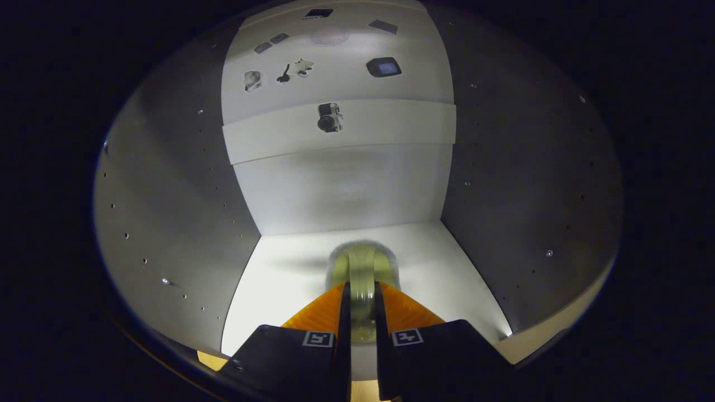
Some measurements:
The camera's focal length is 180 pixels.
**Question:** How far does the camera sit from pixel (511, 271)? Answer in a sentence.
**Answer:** The photo places pixel (511, 271) at a depth of 15.0 centimetres.

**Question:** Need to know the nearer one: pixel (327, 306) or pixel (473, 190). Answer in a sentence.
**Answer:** Between pixel (327, 306) and pixel (473, 190), the lens is nearest to pixel (327, 306).

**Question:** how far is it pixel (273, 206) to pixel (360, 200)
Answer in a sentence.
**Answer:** A straight line from pixel (273, 206) to pixel (360, 200) would be 15.1 centimetres long.

